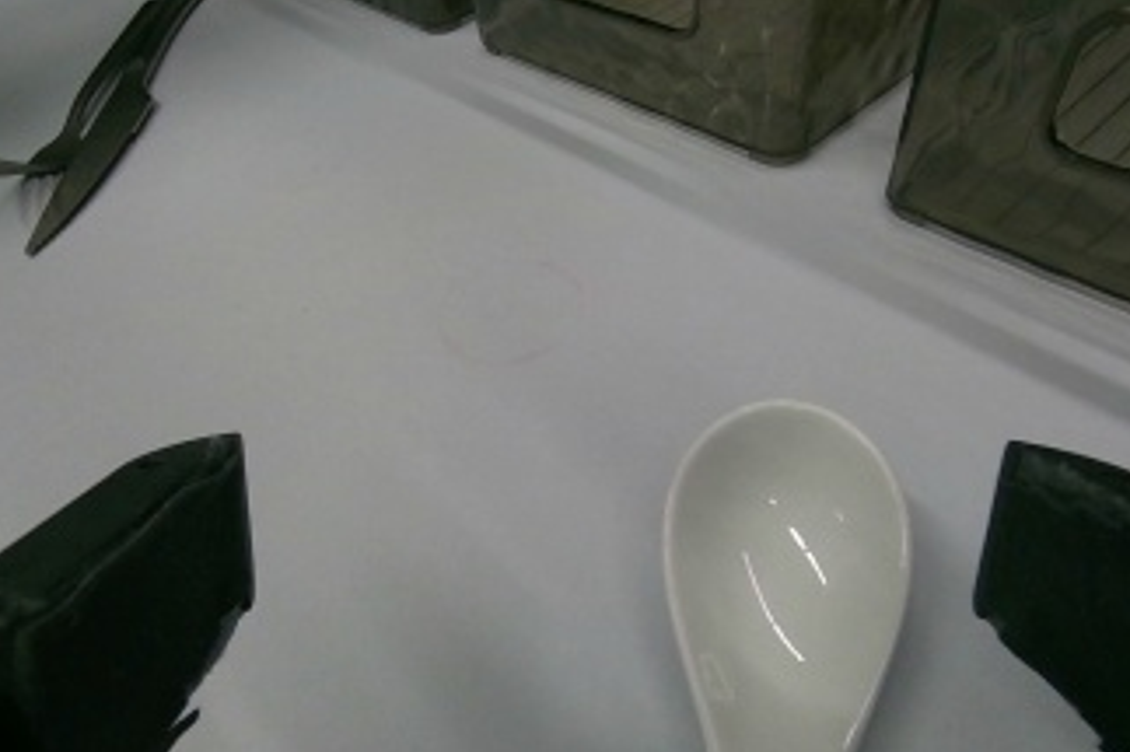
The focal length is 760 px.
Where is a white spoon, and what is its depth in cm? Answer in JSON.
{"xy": [788, 561], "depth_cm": 14.3}
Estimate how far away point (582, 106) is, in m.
0.27
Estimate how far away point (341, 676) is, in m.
0.15
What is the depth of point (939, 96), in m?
0.18
